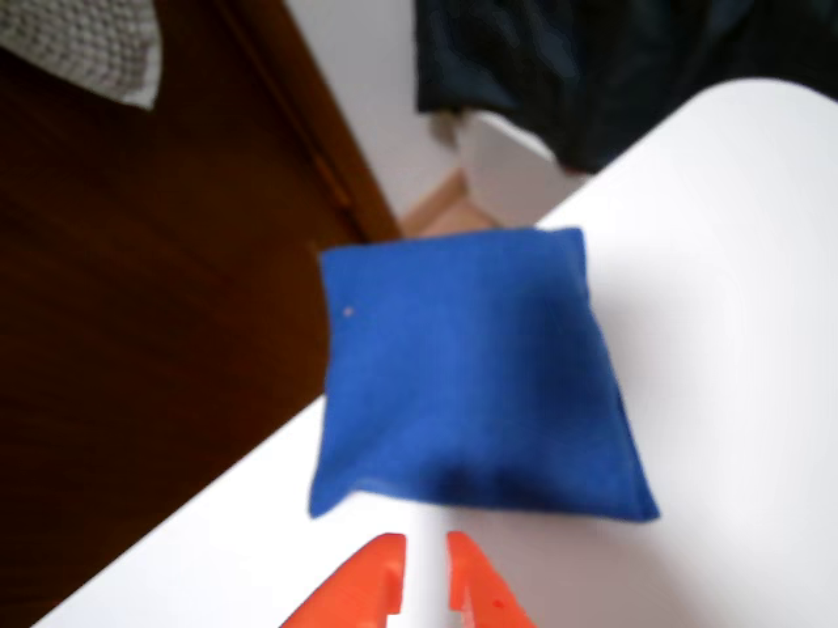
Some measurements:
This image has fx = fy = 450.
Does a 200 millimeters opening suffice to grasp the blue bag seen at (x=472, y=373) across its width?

Yes.

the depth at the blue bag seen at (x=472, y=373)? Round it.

14 centimeters.

